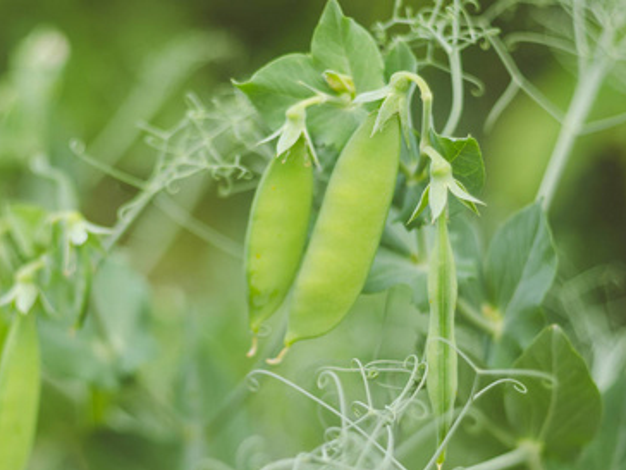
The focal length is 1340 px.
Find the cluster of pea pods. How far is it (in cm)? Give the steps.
Position in the image: (349, 238)
Edges: (301, 104), (439, 462)
Size in the image = √((439 − 301)² + (462 − 104)²) = 384 px
Real size ≈ 11.0 cm
Depth = focal length × real size / size in the image = 1340 × 11.0 / 384 = 38.4 cm
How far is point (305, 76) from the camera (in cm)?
40.3
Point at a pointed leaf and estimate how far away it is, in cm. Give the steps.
Position in the image: (558, 400)
Edges: (547, 329), (563, 458)
Size in the image = √((563 − 547)² + (458 − 329)²) = 130 px
Real size ≈ 4.1 cm
Depth = focal length × real size / size in the image = 1340 × 4.1 / 130 = 42.3 cm
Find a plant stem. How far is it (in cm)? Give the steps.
Position in the image: (571, 126)
Edges: (542, 205), (601, 57)
Size in the image = √((601 − 542)² + (205 − 57)²) = 159 px
Real size ≈ 5.8 cm
Depth = focal length × real size / size in the image = 1340 × 5.8 / 159 = 48.9 cm
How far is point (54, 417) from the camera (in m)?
0.592
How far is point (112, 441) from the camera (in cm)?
52.4
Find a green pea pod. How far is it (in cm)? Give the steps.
Position in the image: (442, 334)
Edges: (442, 463), (444, 216)
Size in the image = √((444 − 442)² + (463 − 216)²) = 247 px
Real size ≈ 6.8 cm
Depth = focal length × real size / size in the image = 1340 × 6.8 / 247 = 36.9 cm
